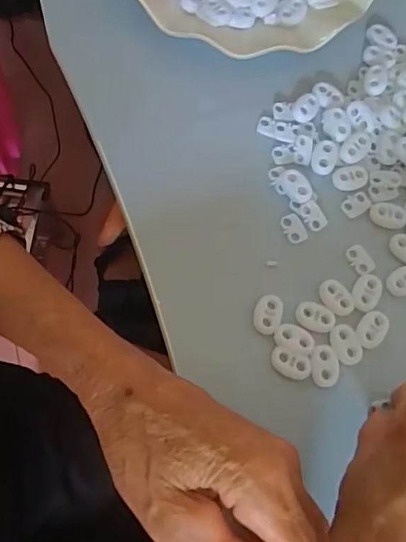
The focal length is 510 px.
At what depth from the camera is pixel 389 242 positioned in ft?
1.018

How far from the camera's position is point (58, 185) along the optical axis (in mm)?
1162

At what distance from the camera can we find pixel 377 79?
0.336 m

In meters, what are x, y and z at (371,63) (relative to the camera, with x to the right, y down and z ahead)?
(0.110, -0.137, 0.343)

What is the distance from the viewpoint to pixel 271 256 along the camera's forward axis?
30.1 centimetres

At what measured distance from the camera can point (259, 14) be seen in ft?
1.088

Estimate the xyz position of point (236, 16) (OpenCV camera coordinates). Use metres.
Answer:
(0.020, -0.163, 0.328)

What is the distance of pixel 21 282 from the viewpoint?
268 mm

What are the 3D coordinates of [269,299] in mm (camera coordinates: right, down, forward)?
(36, 15, 289)

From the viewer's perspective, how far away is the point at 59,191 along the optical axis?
1166 millimetres

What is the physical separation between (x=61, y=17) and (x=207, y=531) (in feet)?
1.408

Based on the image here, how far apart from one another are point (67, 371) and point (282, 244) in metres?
0.143

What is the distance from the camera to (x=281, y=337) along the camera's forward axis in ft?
0.930

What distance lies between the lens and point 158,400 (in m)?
0.216

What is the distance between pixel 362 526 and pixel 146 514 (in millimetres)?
81
